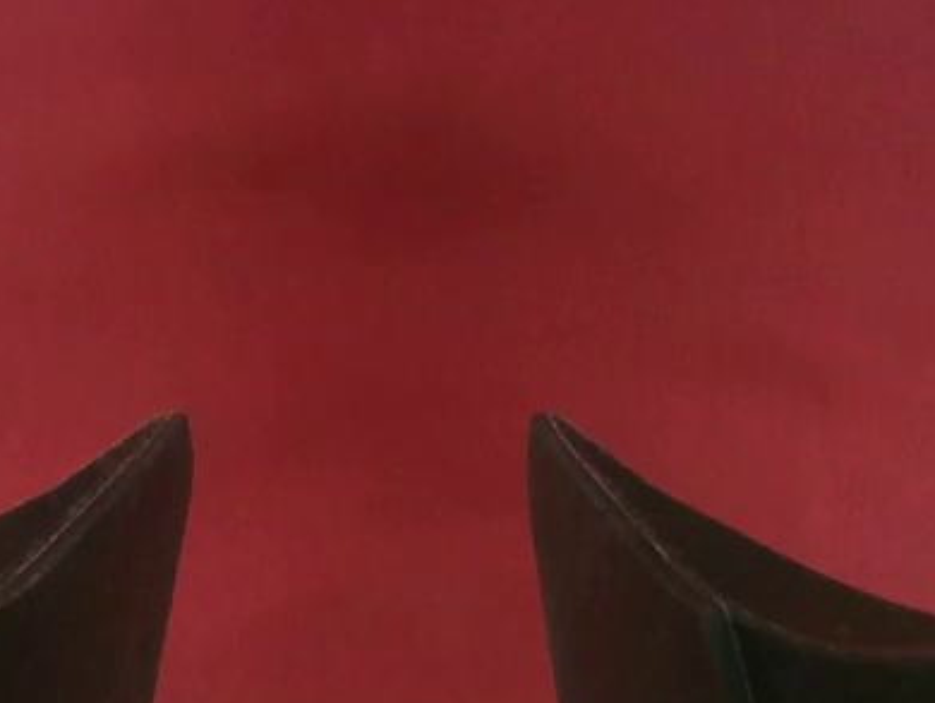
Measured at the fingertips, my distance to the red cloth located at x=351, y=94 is 9.9cm.
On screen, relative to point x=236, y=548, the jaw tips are higher.
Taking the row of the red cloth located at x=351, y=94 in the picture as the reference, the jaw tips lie below it.
